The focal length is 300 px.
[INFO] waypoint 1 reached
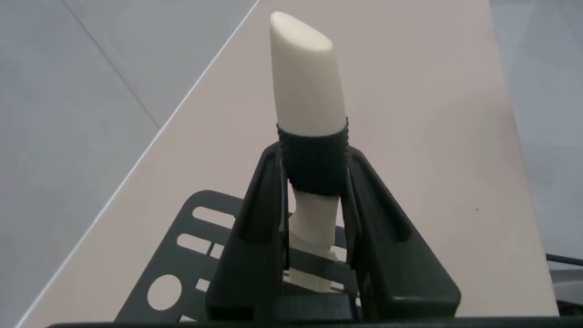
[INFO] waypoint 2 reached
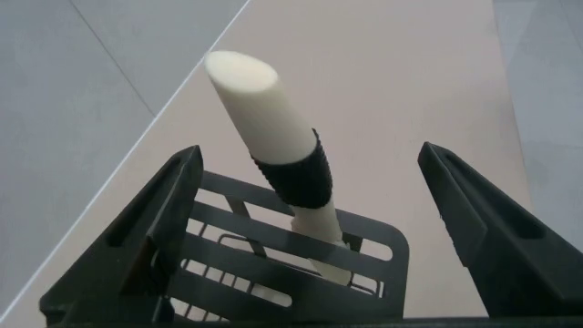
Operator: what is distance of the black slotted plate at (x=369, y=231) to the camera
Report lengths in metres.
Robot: Around 0.145 metres.
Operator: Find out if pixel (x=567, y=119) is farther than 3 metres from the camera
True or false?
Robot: False
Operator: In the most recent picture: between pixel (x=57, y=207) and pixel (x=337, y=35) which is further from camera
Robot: Pixel (x=337, y=35) sits farther back.
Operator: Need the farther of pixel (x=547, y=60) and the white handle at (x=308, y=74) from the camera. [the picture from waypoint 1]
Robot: Pixel (x=547, y=60) is the farther one.
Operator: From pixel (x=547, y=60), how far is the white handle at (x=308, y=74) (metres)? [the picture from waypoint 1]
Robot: About 2.260 metres.
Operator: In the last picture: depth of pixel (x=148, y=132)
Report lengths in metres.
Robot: I'd estimate 0.559 metres.
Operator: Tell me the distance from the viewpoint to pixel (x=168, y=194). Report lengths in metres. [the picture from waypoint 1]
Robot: It's 0.478 metres away.
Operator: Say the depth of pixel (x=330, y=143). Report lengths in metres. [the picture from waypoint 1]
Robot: I'd say 0.086 metres.
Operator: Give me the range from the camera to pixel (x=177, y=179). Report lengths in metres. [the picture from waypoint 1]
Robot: Pixel (x=177, y=179) sits about 0.497 metres away.
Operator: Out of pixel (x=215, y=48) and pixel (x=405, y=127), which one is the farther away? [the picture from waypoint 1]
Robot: That's pixel (x=215, y=48).
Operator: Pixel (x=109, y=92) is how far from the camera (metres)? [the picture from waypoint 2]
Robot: Somewhere near 0.478 metres.
